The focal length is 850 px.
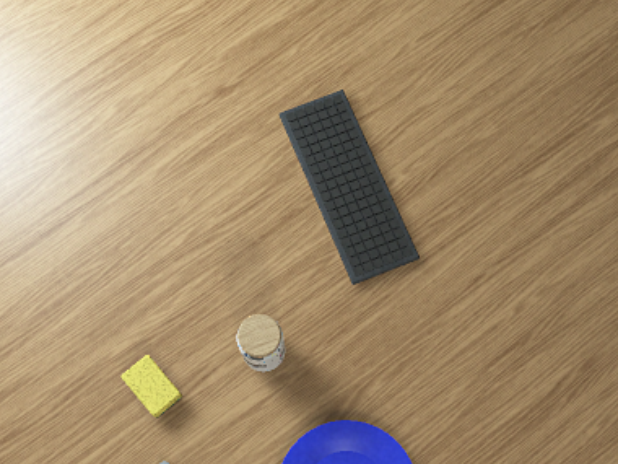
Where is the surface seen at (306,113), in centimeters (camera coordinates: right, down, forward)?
(-0.5, -22.0, 162.7)

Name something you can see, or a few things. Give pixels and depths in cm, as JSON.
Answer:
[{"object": "jar", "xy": [261, 342], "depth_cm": 136.4}, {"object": "keyboard", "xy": [348, 188], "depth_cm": 157.5}, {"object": "sponge", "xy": [152, 386], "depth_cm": 144.1}]

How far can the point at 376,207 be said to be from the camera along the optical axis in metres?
1.562

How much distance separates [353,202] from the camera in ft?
5.136

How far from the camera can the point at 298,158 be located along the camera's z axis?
5.256ft

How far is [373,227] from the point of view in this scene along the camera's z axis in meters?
1.553

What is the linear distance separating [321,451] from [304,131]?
23.19 inches

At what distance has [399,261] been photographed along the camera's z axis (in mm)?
1532

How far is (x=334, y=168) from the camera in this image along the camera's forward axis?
1588 millimetres

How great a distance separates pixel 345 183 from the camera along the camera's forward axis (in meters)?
1.580

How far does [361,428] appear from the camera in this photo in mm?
1431

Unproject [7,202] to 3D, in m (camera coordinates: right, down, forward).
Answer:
(-0.558, -0.053, 1.588)
